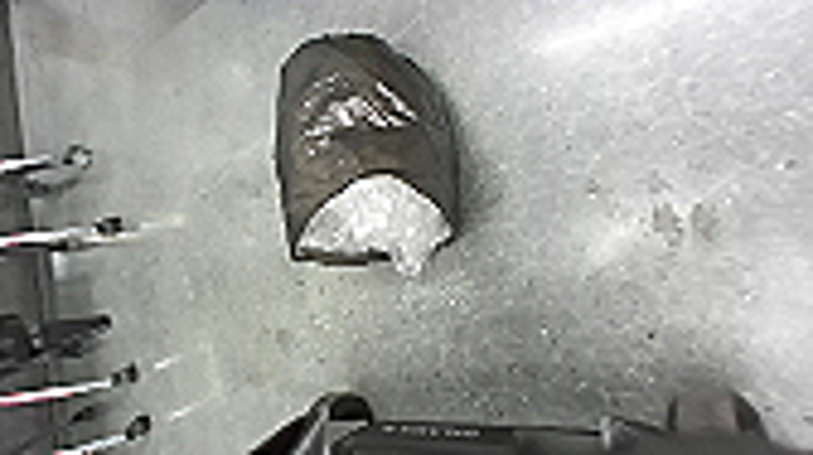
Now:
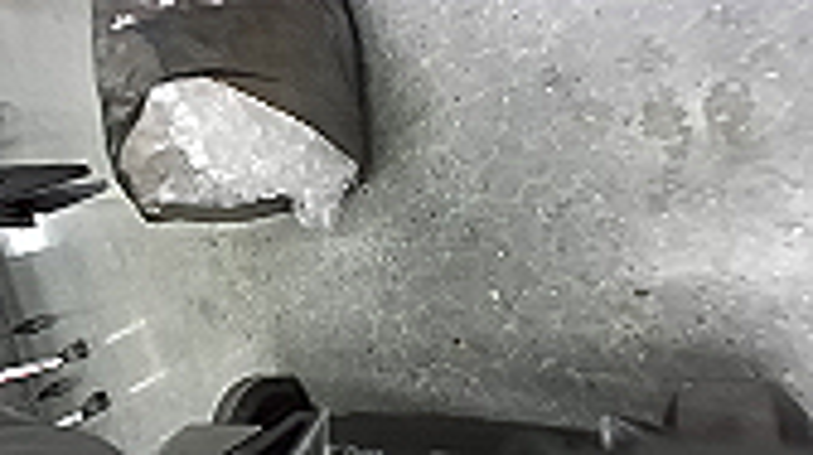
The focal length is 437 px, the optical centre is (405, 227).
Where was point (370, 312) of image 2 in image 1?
[440, 343]
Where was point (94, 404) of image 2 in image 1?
[138, 427]
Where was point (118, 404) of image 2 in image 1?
[160, 428]
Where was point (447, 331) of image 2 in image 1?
[505, 360]
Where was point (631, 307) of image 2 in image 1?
[644, 344]
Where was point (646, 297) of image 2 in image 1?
[654, 338]
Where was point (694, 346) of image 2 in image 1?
[687, 372]
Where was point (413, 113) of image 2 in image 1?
[491, 200]
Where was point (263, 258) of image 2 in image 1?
[347, 298]
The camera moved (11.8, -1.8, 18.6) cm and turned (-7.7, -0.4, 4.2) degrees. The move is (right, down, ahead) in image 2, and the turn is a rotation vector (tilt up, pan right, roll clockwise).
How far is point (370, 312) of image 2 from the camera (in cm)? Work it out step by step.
Same point in image 1: (440, 343)
Lens distortion: small
Corrected for the turn = (440, 343) rotated by (7.7, 0.4, -4.2) degrees = (448, 279)
Shift in x = 448 - 370 = 78 px
Pixels from centre = 448 - 405 = 43 px
Depth = (focal length × move right - pixels from centre × move ahead) / shift = (437 × 11.8 - 43 × 18.6) / 78 = (5156.6 - 799.8) / 78 = 4356.8 / 78 = 55.9 cm
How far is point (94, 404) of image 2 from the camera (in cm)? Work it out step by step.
Same point in image 1: (138, 427)
Lens distortion: small
Corrected for the turn = (138, 427) rotated by (7.7, 0.4, -4.2) degrees = (168, 377)
Shift in x = 168 - 94 = 74 px
Pixels from centre = 168 - 405 = -237 px
Depth = (focal length × move right - pixels from centre × move ahead) / shift = (437 × 11.8 - (-237) × 18.6) / 74 = (5156.6 - (-4408.2)) / 74 = 9564.8 / 74 = 129.3 cm
